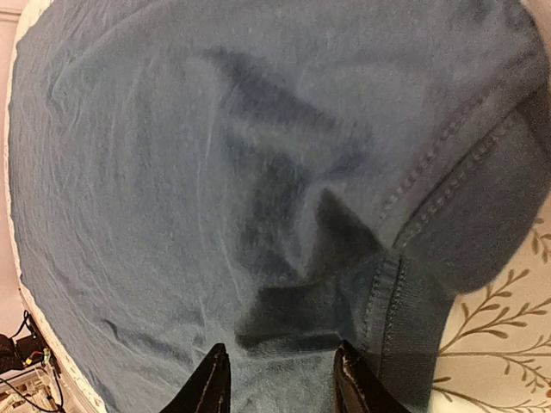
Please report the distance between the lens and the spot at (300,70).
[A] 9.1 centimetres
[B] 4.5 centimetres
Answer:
A
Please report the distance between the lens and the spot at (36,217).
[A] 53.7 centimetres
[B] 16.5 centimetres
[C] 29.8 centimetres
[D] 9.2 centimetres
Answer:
C
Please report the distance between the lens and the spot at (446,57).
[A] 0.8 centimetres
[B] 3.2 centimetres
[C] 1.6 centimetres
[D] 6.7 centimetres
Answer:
D
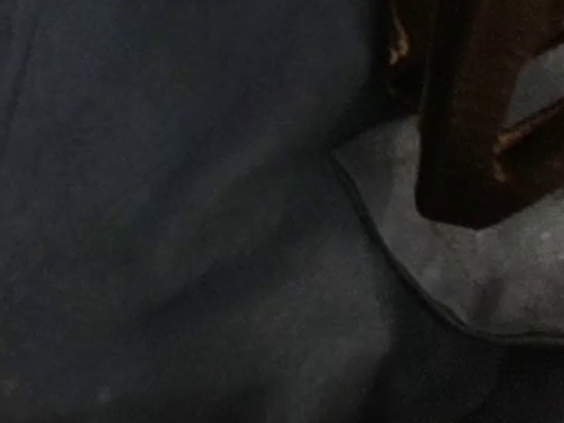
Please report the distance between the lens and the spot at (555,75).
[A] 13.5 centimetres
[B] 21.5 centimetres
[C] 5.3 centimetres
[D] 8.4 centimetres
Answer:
A
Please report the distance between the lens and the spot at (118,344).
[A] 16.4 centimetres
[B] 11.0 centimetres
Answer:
B
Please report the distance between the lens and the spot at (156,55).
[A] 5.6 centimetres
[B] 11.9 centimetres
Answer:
B
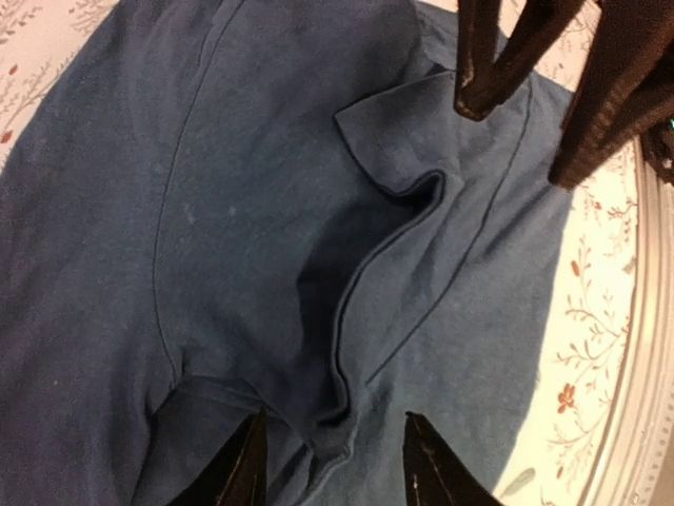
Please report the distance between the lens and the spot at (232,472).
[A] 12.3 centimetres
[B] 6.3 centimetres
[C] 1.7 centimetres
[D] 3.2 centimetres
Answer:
B
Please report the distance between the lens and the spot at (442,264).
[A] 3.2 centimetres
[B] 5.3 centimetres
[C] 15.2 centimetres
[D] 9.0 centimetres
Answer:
C
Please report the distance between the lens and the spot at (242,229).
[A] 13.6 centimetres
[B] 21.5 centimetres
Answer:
A
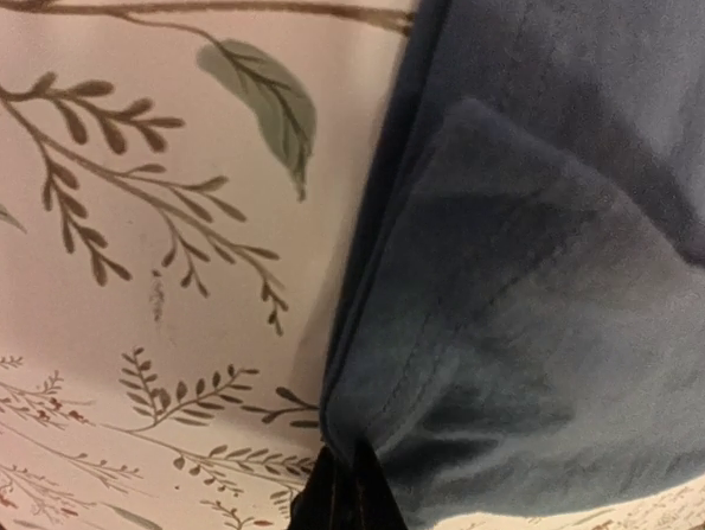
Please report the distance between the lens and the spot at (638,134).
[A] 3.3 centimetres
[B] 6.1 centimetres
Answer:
B
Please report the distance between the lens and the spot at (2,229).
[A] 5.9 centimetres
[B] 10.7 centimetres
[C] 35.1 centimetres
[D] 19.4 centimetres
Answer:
A
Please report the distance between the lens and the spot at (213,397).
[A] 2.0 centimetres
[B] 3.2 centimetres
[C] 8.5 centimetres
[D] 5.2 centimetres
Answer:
C
